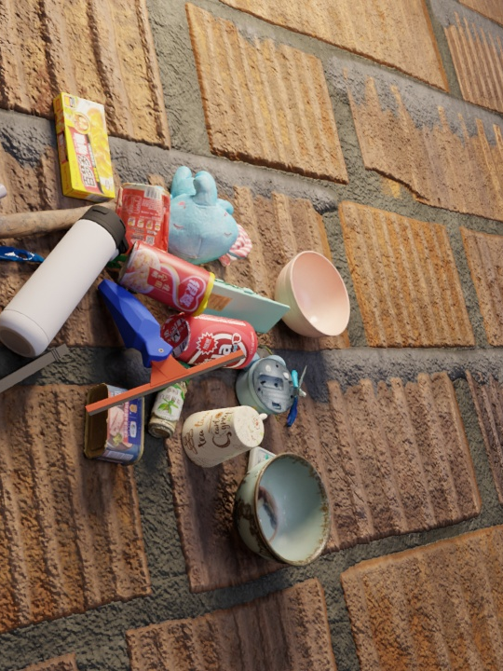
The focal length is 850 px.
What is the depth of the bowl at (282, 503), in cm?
123.4
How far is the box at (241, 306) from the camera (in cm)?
130.8
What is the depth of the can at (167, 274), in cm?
118.1
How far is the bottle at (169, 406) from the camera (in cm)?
119.6
